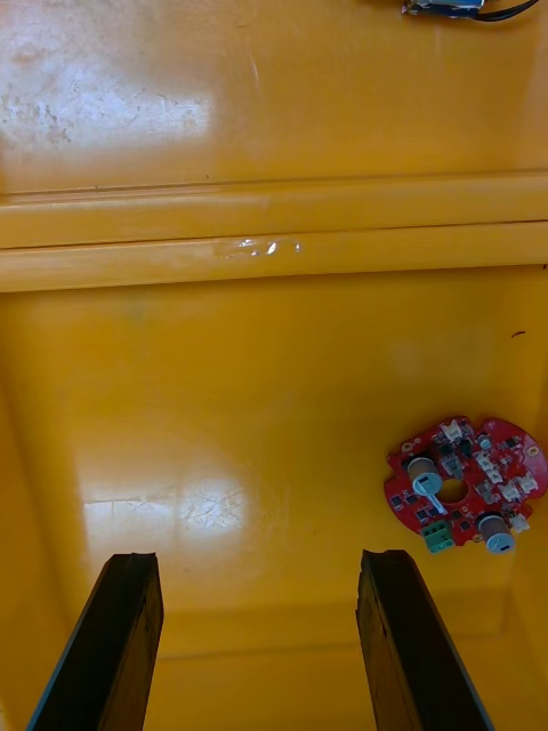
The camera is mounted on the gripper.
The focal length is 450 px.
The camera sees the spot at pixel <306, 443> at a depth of 26 centimetres.
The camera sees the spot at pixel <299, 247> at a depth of 16 centimetres.
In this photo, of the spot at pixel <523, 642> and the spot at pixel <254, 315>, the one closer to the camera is the spot at pixel <254, 315>.
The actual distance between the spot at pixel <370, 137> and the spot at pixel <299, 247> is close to 9 centimetres.
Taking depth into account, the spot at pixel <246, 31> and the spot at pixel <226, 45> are 1 centimetre apart.
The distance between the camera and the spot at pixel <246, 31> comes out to 19 centimetres.
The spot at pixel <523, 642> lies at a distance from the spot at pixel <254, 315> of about 29 centimetres.
